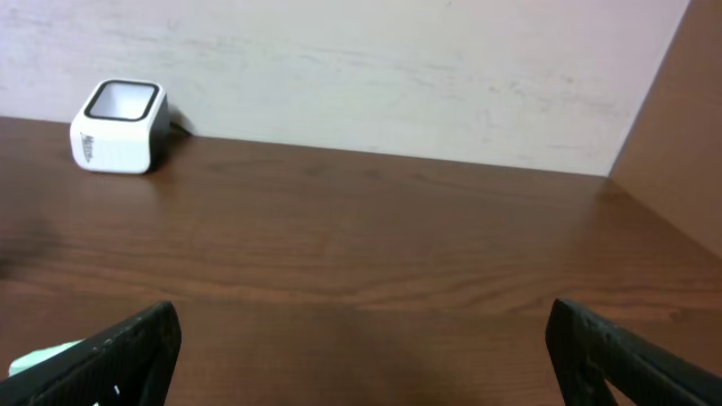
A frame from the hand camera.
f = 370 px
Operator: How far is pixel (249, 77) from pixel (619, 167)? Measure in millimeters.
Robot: 651 mm
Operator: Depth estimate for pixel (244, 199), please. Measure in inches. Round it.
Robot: The depth is 18 in.
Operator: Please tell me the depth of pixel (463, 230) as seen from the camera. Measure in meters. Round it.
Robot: Pixel (463, 230) sits about 0.45 m away.
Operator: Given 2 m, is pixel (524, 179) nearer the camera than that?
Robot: yes
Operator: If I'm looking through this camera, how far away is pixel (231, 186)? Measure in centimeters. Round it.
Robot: 47 cm from the camera.
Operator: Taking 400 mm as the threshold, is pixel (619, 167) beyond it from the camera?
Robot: yes
